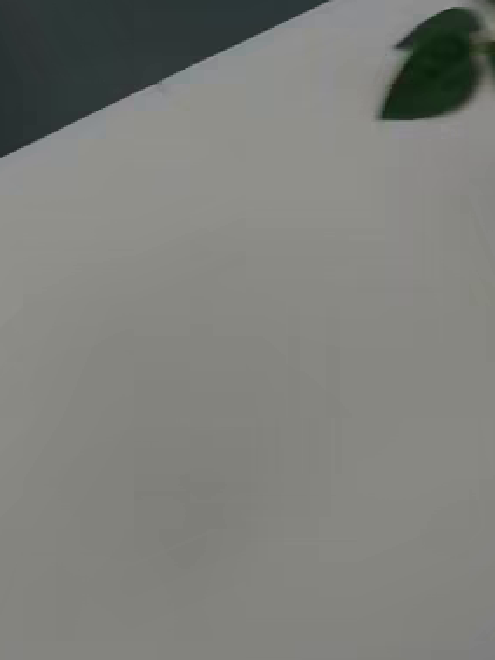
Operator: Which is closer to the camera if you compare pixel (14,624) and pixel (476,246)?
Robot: pixel (14,624)
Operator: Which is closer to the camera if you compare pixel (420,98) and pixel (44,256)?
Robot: pixel (44,256)
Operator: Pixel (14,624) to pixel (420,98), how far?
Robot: 35.6 centimeters
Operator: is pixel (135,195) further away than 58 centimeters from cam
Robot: no
